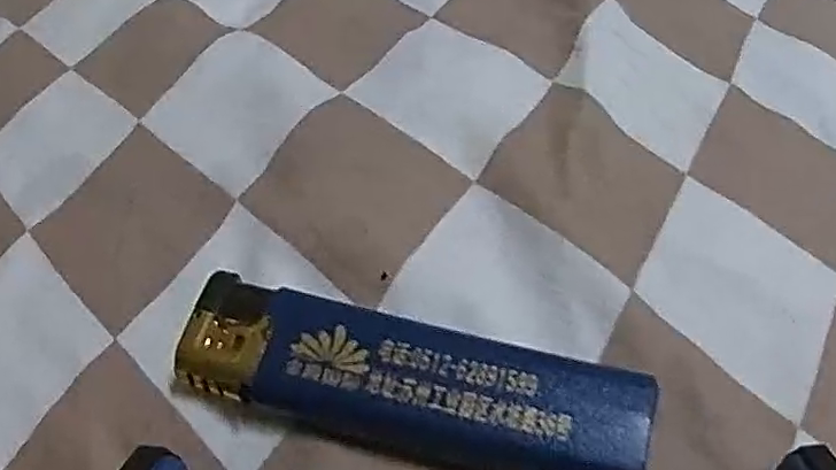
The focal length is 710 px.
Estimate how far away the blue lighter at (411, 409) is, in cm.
11.6
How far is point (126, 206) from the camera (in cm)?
13.9
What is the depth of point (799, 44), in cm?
18.3
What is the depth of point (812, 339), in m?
0.125
